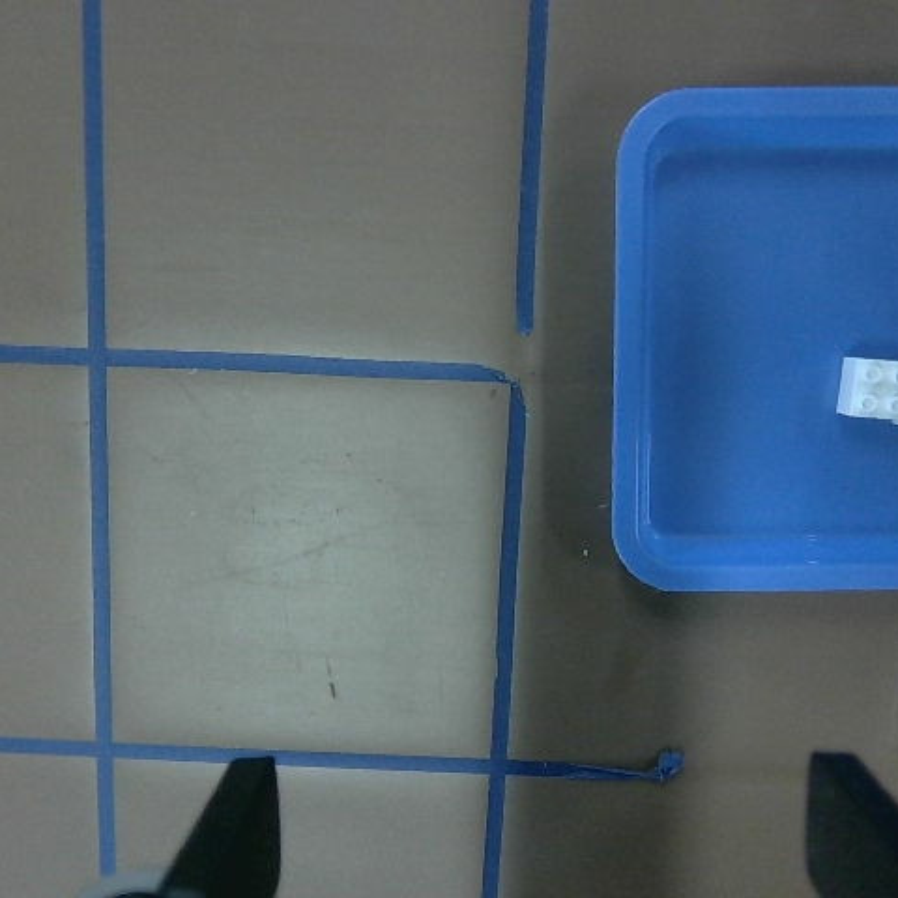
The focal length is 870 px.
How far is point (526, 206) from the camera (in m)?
0.481
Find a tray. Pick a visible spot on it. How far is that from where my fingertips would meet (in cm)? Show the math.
Where the fingertips would meet: pixel (547, 763), depth: about 16.0 cm
Tray: pixel (805, 225), depth: about 48.1 cm
Forward = object depth - fingertip depth = 48.1 - 16.0 = 32.1 cm
Right of the fingertips: about 16.8 cm
Down from the fingertips: about -18.4 cm
Distance = sqrt(forward^2 + right^2 + down^2) = sqrt(32.1^2 + 16.8^2 + (-18.4)^2) = 40.6 cm
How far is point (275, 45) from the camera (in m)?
0.469
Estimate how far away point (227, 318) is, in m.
0.491
